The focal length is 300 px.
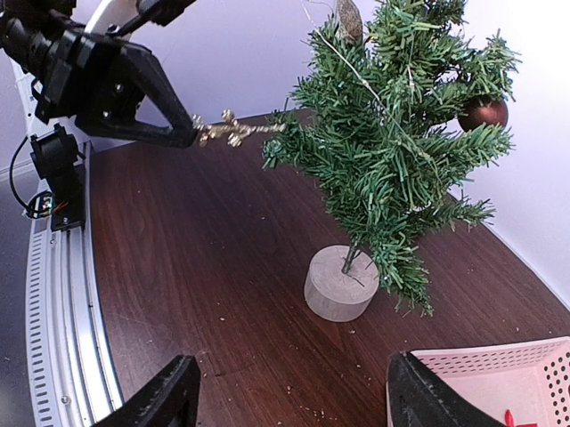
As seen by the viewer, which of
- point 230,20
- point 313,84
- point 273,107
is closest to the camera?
point 313,84

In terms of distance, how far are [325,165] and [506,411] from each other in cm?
40.6

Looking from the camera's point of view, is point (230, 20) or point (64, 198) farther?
point (230, 20)

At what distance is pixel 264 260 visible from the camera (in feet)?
1.449

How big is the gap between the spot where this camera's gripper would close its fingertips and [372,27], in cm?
18.6

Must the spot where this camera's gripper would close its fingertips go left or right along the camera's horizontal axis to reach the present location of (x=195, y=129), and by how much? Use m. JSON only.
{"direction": "left", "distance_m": 0.064}

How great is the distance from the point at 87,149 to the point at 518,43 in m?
0.965

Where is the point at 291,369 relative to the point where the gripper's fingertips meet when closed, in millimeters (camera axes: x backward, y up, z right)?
(-232, -132, 1)

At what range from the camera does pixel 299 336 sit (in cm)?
35.7

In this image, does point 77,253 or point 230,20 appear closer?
point 77,253

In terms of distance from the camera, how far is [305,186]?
58.2 centimetres

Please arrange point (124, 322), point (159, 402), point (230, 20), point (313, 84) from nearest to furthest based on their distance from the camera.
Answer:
1. point (159, 402)
2. point (313, 84)
3. point (124, 322)
4. point (230, 20)

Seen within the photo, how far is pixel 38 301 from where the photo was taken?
0.325 meters

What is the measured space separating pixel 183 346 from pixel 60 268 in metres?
0.247

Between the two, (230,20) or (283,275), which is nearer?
(283,275)

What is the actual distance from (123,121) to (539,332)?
2.086 ft

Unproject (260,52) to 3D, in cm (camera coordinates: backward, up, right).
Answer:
(-73.8, 42.9, -7.8)

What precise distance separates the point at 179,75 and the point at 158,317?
57.5cm

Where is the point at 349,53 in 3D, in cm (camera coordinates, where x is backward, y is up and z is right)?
(-18.7, 10.9, 4.2)

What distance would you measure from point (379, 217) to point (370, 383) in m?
0.244

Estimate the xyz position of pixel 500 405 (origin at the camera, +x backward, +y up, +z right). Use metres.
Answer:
(-0.279, -0.262, 0.286)

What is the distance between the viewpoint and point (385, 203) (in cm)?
17.9

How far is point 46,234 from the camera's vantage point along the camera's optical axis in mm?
415

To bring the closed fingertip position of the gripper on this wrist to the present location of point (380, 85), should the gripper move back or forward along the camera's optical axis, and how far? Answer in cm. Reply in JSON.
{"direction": "forward", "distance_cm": 8.4}

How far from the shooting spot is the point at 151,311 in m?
0.356

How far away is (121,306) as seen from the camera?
35.3cm

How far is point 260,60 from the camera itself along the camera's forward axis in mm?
751
